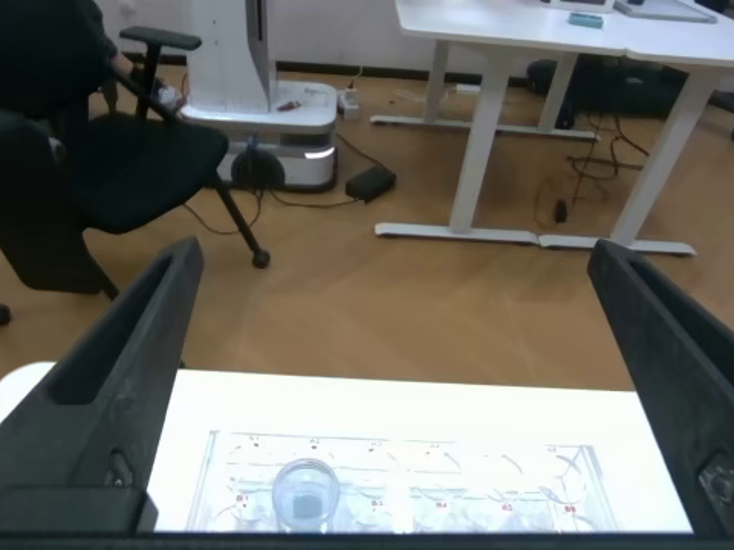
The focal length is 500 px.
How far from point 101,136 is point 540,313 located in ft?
4.413

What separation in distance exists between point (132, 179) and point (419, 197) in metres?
1.160

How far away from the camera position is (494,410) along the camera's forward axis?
0.405 meters

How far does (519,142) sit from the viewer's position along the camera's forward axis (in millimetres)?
2459

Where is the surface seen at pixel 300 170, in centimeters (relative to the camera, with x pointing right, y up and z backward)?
(-25.3, 39.8, -187.3)

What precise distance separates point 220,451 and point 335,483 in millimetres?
99

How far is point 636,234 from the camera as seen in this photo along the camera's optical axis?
1.922 meters

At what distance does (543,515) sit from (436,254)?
1405mm

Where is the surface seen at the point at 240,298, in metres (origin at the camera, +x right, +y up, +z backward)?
(-0.379, -0.071, -1.477)

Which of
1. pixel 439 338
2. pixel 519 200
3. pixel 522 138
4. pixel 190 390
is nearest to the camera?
pixel 190 390

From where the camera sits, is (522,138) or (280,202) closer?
(280,202)

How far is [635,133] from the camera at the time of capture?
2.669 metres

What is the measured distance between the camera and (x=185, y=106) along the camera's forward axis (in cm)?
177.0

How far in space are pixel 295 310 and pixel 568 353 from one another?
79.8cm

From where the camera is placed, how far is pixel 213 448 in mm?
295

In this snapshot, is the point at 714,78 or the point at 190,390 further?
the point at 714,78

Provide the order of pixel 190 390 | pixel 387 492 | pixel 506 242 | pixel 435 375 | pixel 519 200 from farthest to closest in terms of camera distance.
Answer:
pixel 519 200, pixel 506 242, pixel 435 375, pixel 190 390, pixel 387 492

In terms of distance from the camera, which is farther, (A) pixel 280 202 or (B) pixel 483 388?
(A) pixel 280 202

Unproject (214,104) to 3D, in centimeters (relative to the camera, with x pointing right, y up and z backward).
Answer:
(-55.3, 61.9, -177.6)

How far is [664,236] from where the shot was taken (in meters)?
1.934

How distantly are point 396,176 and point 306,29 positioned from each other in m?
1.373

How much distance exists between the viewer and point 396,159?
222.0cm

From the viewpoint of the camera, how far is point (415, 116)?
2611mm
